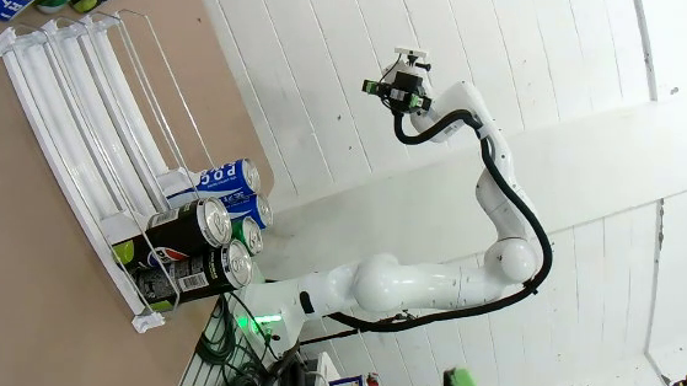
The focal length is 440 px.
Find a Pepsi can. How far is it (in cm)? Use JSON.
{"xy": [180, 232], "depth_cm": 44.0}
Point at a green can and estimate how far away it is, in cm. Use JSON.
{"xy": [247, 232], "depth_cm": 54.2}
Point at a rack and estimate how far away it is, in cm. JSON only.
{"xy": [70, 66], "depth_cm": 45.1}
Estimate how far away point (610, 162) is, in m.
1.847
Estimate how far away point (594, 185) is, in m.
1.900
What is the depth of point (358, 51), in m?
1.813
